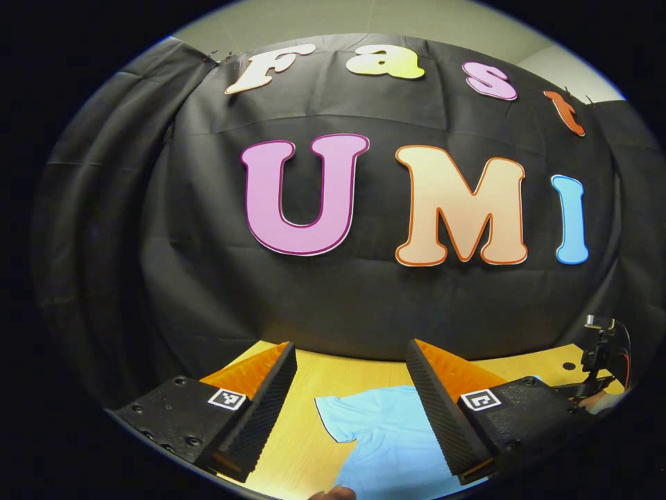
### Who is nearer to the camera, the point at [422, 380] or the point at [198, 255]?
The point at [422, 380]

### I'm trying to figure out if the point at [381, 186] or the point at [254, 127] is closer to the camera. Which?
The point at [381, 186]

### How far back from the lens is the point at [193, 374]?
About 581 mm

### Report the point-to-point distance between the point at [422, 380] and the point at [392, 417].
About 341 mm

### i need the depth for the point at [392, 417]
About 292 mm

